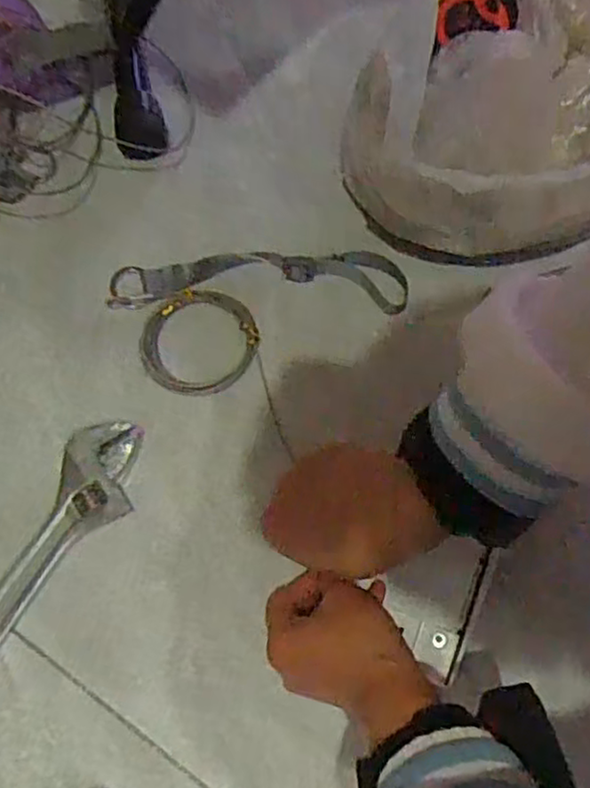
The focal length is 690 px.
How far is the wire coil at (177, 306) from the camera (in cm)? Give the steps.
Opposite edges: (139, 341), (260, 341)
True size ~ 8.9 cm
Size in pixels = 260 - 139 = 121 px
Depth = focal length * true size / size in pixels = 690 * 8.9 / 121 = 50.8 cm
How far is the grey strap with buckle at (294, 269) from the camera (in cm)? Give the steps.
Opposite edges: (111, 276), (407, 284)
True size ~ 22.2 cm
Size in pixels = sqrt((407 - 111)**2 + (284 - 276)**2) = 296 px
Depth = focal length * true size / size in pixels = 690 * 22.2 / 296 = 51.8 cm
